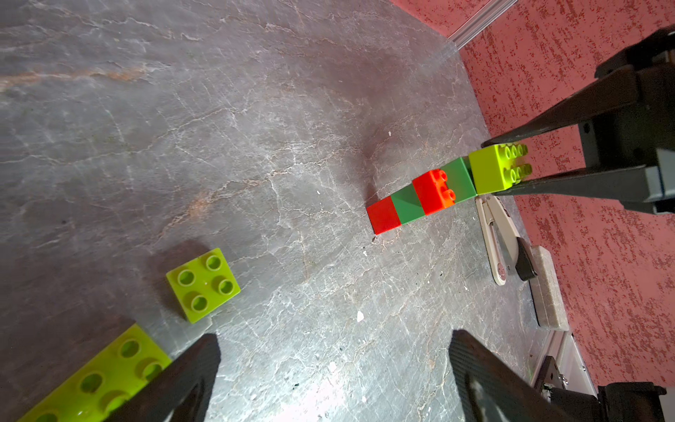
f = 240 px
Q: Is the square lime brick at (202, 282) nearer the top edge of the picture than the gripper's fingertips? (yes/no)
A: Yes.
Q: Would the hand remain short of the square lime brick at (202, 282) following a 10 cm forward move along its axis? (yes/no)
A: No
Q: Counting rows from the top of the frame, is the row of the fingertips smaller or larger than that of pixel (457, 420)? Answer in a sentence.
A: The row number is smaller for the fingertips.
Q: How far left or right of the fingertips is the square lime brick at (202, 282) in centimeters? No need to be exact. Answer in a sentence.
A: It comes to 8 cm left.
